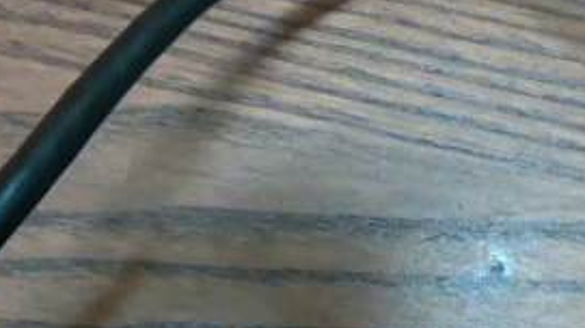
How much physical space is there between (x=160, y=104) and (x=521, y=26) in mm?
72

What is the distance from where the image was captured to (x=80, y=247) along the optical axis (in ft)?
0.439

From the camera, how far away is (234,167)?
136mm

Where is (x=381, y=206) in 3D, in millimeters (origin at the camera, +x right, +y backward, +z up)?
(17, -132, -8)

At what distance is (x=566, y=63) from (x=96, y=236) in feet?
0.315

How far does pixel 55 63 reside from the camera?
5.62 inches

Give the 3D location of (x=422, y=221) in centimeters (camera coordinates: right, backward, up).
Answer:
(2.5, -13.1, -1.1)

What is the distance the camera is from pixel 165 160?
137 millimetres

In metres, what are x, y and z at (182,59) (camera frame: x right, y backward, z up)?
(-0.020, -0.142, 0.020)

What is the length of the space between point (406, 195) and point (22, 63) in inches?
2.97

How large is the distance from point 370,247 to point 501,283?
0.026 meters

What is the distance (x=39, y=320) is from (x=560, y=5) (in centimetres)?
11.6

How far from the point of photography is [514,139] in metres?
0.133

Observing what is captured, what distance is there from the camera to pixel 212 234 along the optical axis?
133 millimetres

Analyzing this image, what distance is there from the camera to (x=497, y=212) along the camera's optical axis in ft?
0.427

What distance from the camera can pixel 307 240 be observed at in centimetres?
13.1

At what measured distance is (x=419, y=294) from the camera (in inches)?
5.01

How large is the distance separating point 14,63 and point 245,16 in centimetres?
4.3
